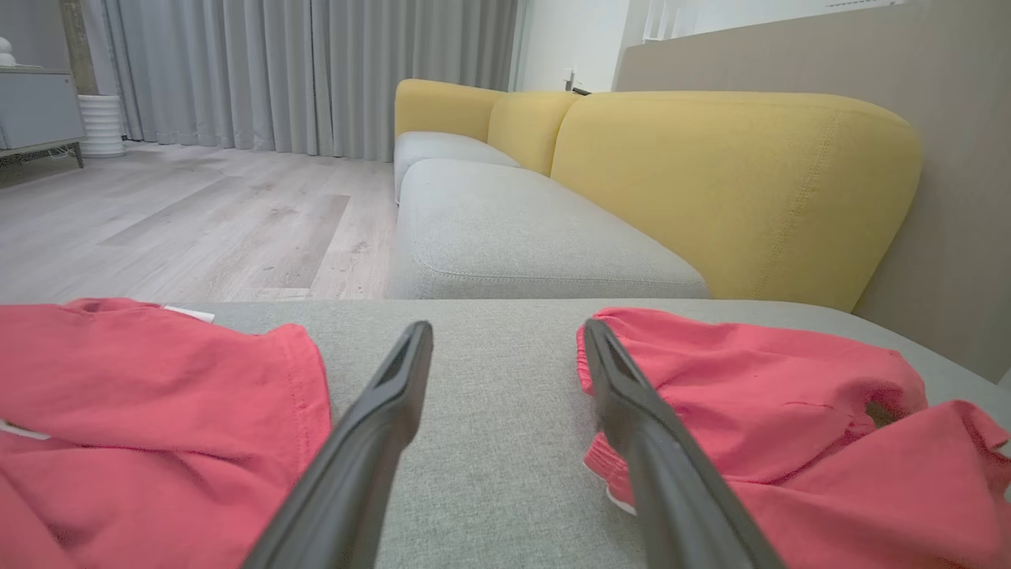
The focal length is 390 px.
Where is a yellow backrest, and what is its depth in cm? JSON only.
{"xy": [763, 180], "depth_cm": 68.9}
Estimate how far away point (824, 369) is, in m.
0.271
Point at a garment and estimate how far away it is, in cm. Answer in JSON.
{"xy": [865, 496], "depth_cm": 19.7}
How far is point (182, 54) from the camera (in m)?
2.633
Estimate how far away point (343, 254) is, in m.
1.400
